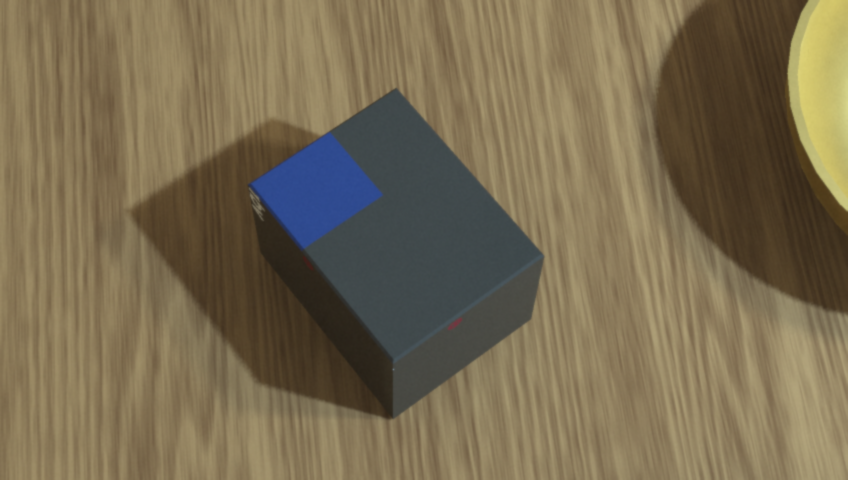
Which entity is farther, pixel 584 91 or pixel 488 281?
pixel 584 91

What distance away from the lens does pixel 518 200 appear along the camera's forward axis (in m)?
0.491

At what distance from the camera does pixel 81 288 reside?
0.475 metres

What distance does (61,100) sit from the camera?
1.653 ft

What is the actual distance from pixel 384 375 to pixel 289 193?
5.9cm

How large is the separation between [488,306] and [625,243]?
0.237 feet

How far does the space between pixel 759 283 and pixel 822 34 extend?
0.271ft

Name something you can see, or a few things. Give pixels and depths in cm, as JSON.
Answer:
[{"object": "box", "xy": [395, 250], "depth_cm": 42.9}]

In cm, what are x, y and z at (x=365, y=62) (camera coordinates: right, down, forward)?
(-2.0, -6.0, 51.2)

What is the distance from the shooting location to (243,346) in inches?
18.41

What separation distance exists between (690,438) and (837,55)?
0.137 metres

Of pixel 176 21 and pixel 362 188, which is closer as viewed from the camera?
pixel 362 188

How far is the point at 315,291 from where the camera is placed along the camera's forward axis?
1.459ft

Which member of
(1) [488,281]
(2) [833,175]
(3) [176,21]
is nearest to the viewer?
(1) [488,281]

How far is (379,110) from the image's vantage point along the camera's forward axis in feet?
1.471

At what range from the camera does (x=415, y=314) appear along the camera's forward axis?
0.421m

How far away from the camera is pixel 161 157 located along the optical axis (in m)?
0.495

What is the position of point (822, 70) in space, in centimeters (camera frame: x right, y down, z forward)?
(12.8, -5.5, 49.1)
